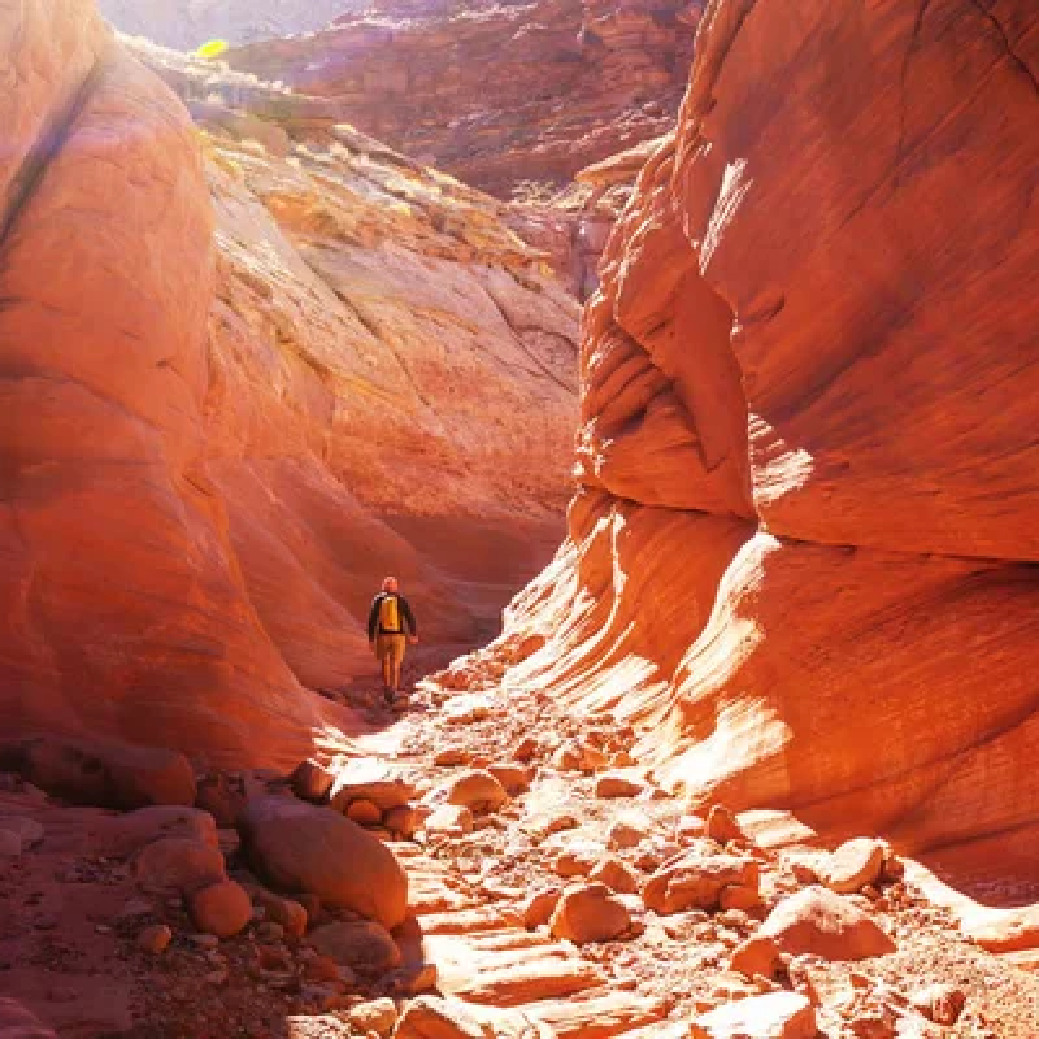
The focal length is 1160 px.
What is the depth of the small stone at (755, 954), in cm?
446.9
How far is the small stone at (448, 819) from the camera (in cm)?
650.4
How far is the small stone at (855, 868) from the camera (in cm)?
519.1
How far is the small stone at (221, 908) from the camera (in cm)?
439.1
